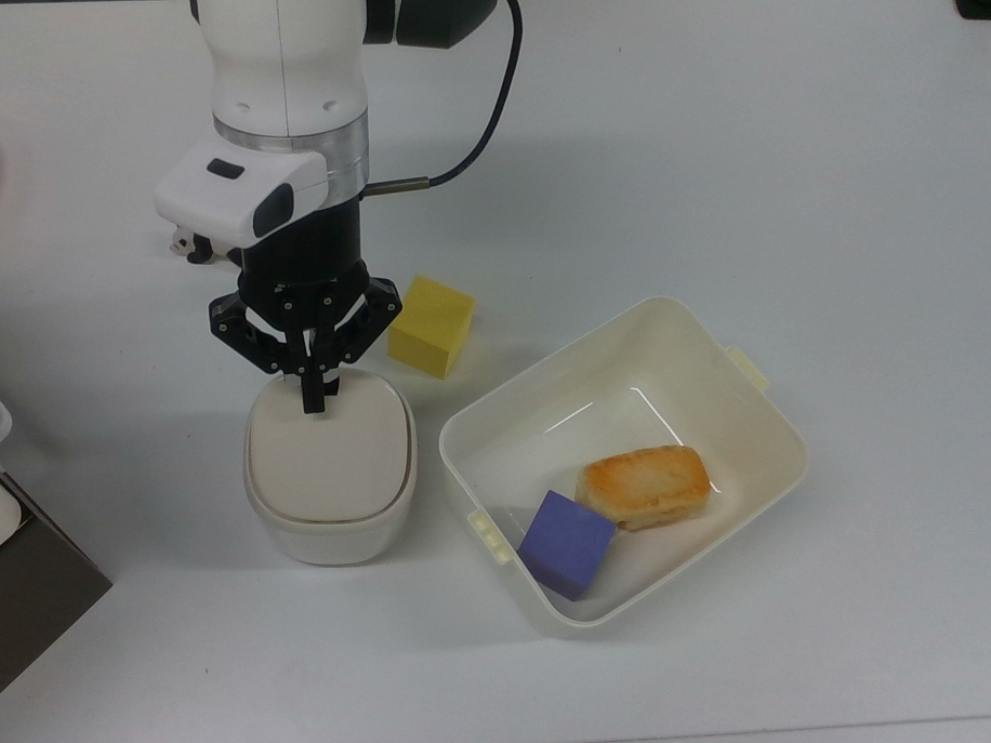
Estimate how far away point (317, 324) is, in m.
0.625
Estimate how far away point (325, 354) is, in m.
0.648
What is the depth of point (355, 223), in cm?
57.8
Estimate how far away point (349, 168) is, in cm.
53.9
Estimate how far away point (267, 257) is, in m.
0.570
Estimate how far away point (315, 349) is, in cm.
64.3
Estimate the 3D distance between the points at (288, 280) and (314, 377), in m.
0.104
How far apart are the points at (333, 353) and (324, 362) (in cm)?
1.0
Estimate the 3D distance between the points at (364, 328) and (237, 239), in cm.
16.0
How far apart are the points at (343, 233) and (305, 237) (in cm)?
2.5
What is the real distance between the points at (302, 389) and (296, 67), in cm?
25.1
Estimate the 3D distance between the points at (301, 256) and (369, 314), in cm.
9.1
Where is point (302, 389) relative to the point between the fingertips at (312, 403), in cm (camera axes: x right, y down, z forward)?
-0.5, -1.1, -1.9
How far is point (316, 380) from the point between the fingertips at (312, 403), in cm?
3.4
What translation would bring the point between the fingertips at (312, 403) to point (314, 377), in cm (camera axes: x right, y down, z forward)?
0.4, -1.9, -2.9
